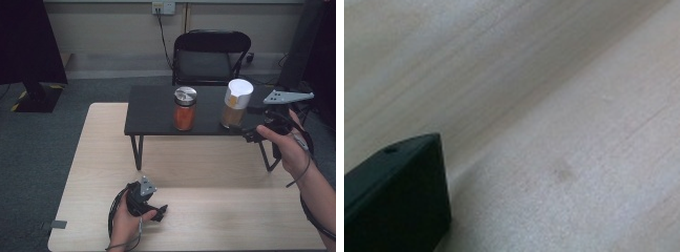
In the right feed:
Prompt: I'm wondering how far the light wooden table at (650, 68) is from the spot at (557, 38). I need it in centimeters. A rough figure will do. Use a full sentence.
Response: A string stretched from the spot at (557, 38) to the light wooden table at (650, 68) would measure 4 cm.

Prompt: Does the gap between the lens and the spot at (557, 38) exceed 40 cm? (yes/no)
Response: no

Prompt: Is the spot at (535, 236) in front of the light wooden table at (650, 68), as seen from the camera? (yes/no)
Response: yes

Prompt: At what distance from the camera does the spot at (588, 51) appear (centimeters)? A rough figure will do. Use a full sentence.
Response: Measured from the camera, the spot at (588, 51) is 16 cm away.

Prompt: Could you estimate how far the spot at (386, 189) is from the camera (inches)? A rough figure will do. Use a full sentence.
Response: Measured from the camera, the spot at (386, 189) is 3 in away.

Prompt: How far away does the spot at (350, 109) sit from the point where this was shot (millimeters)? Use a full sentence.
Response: From the viewpoint of this photo, the spot at (350, 109) is 166 mm away.

